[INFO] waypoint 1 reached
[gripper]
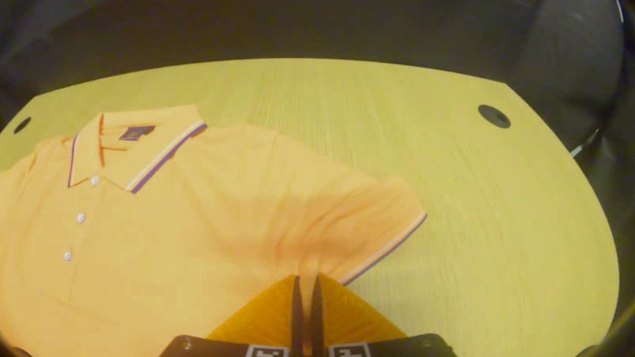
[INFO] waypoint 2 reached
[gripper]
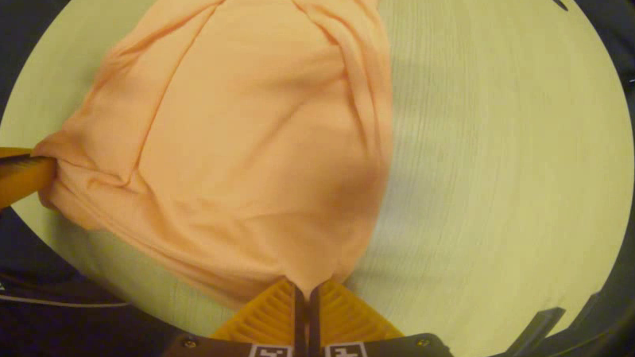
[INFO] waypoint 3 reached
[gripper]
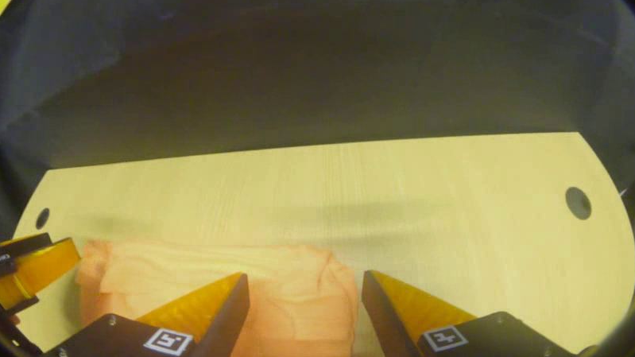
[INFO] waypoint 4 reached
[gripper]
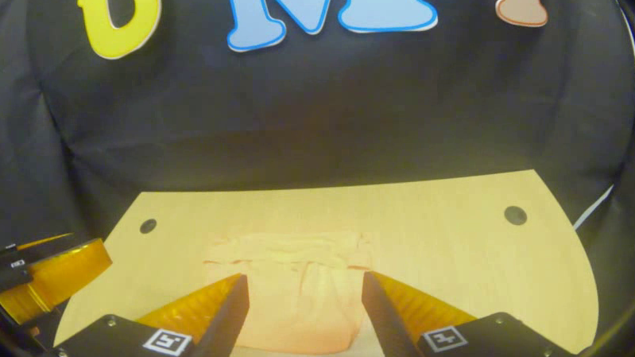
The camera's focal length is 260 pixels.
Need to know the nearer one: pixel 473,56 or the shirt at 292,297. Pretty sure it's pixel 473,56.
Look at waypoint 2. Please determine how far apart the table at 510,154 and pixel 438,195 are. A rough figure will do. Roughly 8 centimeters.
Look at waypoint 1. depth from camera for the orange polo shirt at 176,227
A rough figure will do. About 16 centimeters.
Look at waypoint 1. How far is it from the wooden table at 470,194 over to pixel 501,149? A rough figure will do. The distance is about 10 centimeters.
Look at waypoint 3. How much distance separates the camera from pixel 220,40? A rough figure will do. Pixel 220,40 sits about 19 centimeters away.
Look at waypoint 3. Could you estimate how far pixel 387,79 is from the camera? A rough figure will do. The camera is 23 centimeters from pixel 387,79.
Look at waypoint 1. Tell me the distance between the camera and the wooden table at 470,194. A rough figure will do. That's 18 centimeters.
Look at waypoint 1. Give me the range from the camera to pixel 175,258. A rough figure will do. It's about 14 centimeters away.
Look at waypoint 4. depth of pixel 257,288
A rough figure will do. About 44 centimeters from the camera.
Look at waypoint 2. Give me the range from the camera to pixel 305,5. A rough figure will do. Somewhere near 16 centimeters.
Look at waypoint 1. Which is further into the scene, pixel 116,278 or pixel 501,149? Pixel 501,149 is the farther one.
